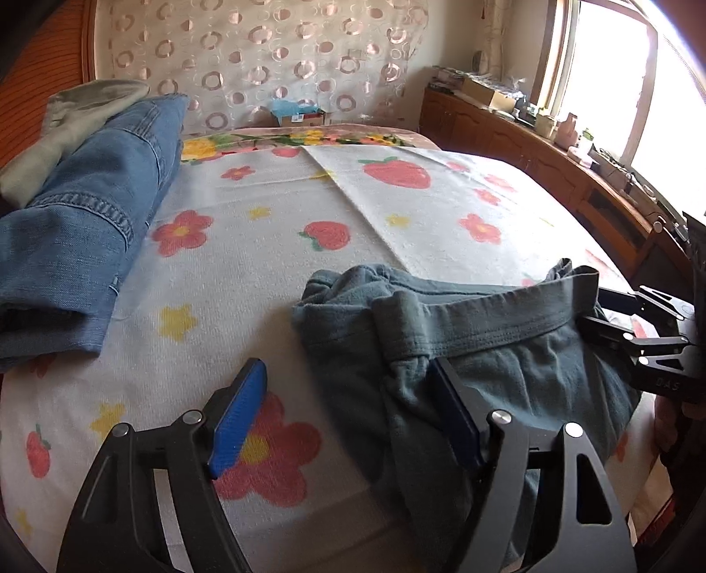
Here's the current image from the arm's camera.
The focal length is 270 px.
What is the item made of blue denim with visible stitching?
It is a folded piece of denim clothing.
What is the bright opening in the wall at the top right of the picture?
Window
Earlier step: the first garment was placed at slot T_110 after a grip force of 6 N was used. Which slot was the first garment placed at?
The first garment was placed at slot T_110.
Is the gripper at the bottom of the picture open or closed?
The gripper is open.
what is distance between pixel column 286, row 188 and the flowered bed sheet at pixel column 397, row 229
10.2 cm
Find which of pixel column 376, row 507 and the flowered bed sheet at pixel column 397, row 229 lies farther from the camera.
the flowered bed sheet at pixel column 397, row 229
